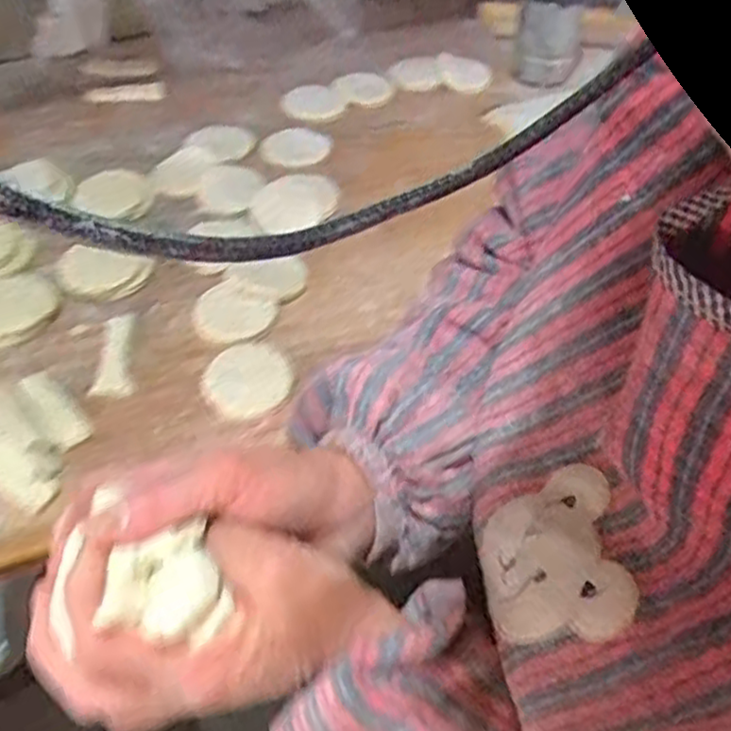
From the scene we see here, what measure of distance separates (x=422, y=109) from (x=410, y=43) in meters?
0.196

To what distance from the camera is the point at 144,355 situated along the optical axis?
663 millimetres

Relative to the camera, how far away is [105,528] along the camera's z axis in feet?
0.911

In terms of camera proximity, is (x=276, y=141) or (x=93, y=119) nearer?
(x=276, y=141)

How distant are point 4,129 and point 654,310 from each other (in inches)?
37.99

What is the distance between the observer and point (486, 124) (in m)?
0.923

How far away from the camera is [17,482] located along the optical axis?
0.567m

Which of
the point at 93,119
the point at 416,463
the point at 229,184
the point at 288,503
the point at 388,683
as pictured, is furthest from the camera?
the point at 93,119

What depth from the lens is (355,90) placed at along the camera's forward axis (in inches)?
35.91

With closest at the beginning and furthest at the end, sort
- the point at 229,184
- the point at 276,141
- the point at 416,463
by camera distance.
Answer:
1. the point at 416,463
2. the point at 229,184
3. the point at 276,141

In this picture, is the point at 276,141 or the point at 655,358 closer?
the point at 655,358

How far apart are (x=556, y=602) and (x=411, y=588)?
3.88 inches

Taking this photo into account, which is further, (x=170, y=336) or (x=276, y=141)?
(x=276, y=141)

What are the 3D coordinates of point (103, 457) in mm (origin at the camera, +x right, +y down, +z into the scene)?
(-214, 75, 595)

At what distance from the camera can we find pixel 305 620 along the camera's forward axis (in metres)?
0.277

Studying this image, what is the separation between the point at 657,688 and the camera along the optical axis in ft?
0.755

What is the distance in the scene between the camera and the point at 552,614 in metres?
0.270

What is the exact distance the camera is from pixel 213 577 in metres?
0.276

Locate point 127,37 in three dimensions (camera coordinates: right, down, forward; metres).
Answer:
(-0.363, -0.501, 1.113)

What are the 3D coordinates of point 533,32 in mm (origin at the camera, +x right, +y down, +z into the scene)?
(205, -407, 892)

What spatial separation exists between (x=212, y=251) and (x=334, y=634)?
194mm

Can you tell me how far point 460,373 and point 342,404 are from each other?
2.53 inches

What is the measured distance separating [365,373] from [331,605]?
0.105 meters
